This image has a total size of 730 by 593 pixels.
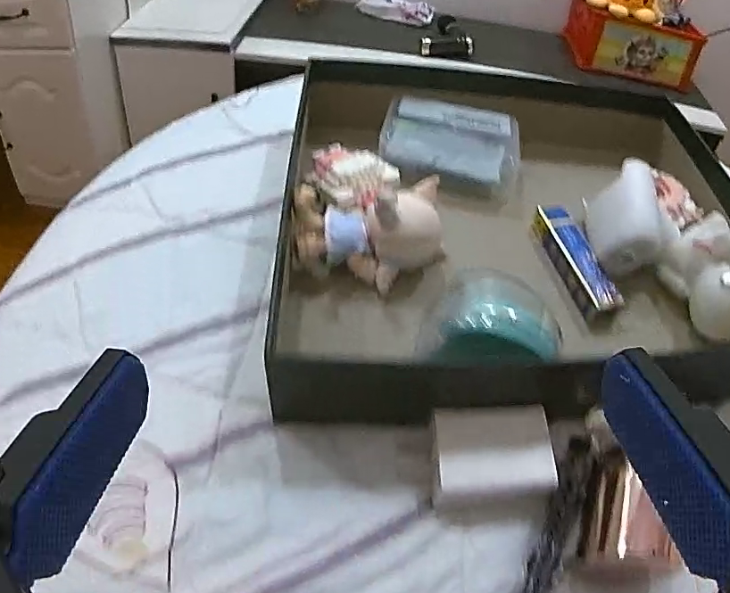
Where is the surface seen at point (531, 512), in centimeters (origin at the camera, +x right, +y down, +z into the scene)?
(7.0, 9.6, 21.8)

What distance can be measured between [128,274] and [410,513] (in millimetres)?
186

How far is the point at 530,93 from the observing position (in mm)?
360

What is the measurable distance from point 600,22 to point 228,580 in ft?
4.245

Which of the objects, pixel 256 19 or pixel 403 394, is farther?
pixel 256 19

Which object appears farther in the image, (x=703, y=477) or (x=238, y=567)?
(x=238, y=567)

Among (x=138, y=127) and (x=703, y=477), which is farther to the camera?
(x=138, y=127)

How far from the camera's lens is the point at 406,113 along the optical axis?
344mm

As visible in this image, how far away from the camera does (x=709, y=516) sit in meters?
0.068

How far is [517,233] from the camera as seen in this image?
1.074ft

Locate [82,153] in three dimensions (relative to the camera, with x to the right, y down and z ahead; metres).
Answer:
(-0.658, -0.306, 1.123)

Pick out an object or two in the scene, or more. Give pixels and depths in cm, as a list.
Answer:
- pig doll [383, 227]: 27.4 cm
- blue box [578, 254]: 29.7 cm
- white cylinder [624, 214]: 28.3 cm
- dark stick [539, 562]: 19.2 cm
- rose-gold packet [619, 513]: 18.9 cm
- dark tray [383, 397]: 21.9 cm

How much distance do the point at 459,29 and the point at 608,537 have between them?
122.2cm

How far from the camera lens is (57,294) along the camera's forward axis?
262mm

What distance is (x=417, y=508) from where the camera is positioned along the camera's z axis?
218mm

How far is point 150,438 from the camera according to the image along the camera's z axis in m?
0.223

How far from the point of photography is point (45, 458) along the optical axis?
7.5 cm

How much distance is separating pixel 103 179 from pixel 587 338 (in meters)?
0.313
